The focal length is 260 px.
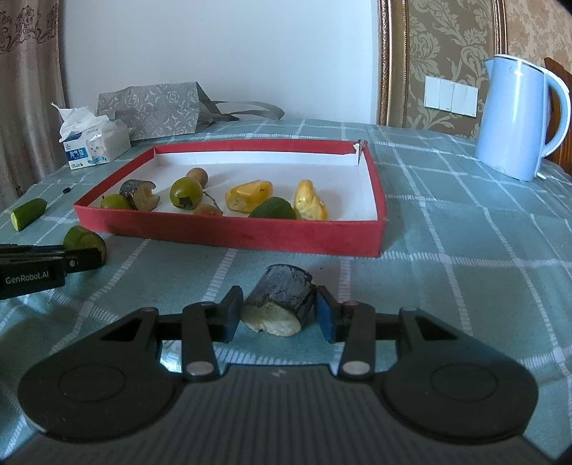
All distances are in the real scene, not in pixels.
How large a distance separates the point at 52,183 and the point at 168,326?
0.551 m

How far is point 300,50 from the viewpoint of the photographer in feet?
2.199

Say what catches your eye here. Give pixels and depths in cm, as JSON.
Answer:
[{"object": "blackened banana chunk", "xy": [282, 289], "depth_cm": 12.6}]

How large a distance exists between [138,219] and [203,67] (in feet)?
2.423

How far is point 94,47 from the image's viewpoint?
0.708 meters

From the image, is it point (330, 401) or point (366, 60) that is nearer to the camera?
point (330, 401)

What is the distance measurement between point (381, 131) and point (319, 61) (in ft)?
1.088

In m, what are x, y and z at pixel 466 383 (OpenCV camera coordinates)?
(0.043, 0.036, 0.042)

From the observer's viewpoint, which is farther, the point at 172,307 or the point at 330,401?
the point at 172,307

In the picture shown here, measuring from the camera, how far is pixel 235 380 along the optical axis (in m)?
0.052

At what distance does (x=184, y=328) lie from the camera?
0.075m

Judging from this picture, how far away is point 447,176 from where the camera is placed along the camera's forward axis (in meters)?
0.340

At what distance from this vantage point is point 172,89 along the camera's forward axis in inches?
19.64

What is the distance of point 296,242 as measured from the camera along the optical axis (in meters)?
0.206

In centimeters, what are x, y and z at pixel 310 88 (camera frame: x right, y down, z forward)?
(10.0, -41.9, 73.1)

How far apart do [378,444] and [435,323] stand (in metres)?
0.052

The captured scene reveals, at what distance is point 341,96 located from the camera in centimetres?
72.5

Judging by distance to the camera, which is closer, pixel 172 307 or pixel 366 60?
pixel 172 307
